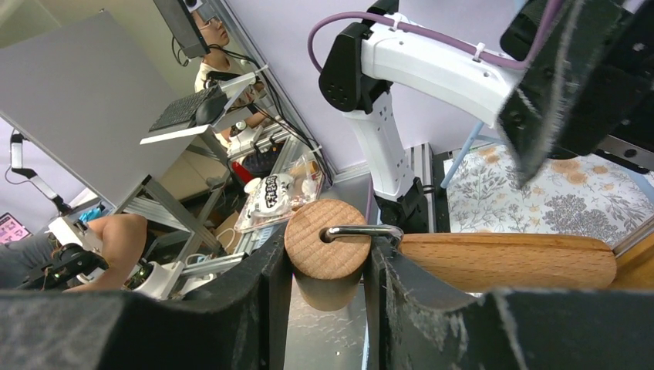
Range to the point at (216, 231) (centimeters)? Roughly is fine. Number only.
242
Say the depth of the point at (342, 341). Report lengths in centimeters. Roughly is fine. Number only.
59
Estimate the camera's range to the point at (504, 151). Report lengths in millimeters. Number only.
742
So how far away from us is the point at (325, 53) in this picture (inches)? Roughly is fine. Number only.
31
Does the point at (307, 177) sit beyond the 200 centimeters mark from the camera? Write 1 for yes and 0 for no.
0
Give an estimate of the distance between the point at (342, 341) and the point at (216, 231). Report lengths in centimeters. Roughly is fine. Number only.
201
